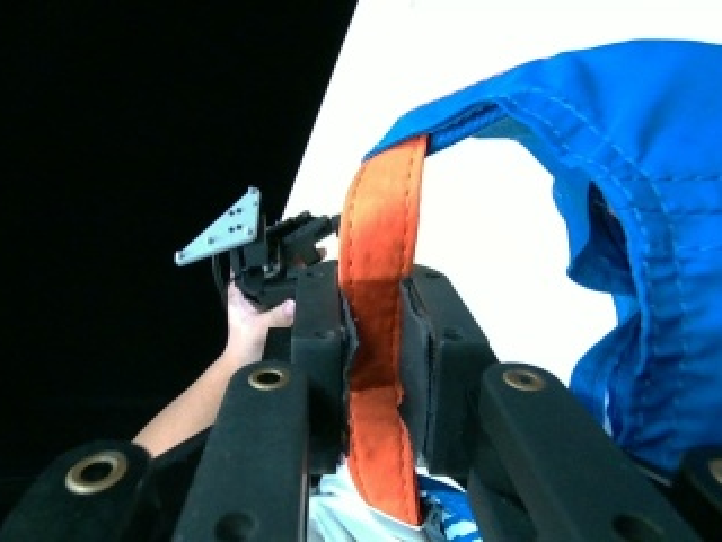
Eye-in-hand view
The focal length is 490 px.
Does the spot at (25, 389) lie beyond 60 centimetres of the camera? Answer yes or no.
Answer: Yes
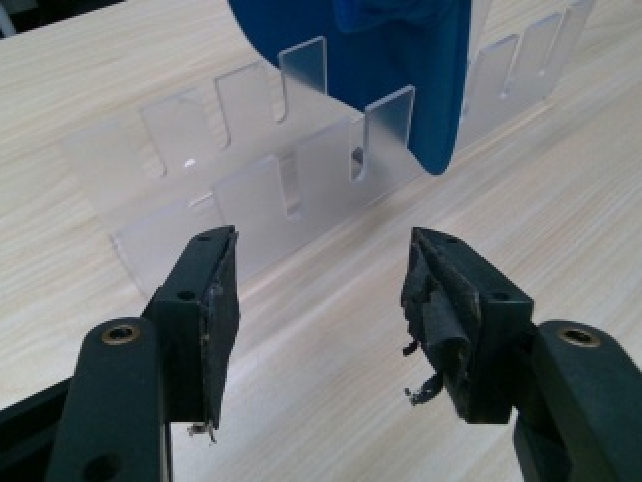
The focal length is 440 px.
Does the spot at (125, 91) lie beyond 40 centimetres of the camera? Answer yes or no.
Answer: No
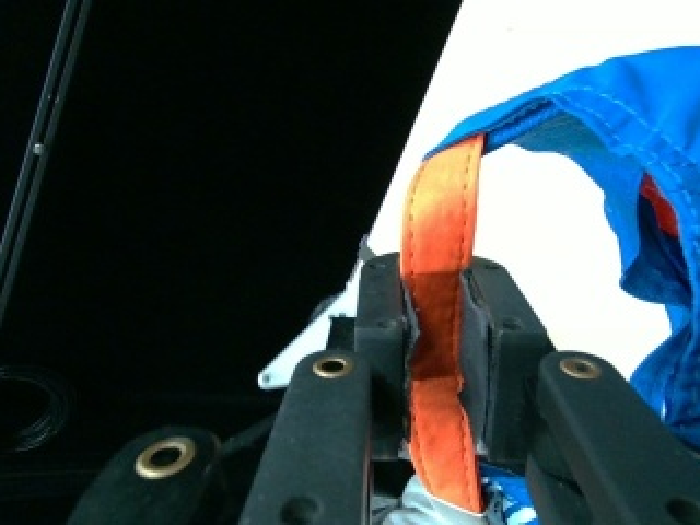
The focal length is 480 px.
Does the spot at (309, 141) lie beyond 200 centimetres of the camera? Answer yes or no.
Answer: No
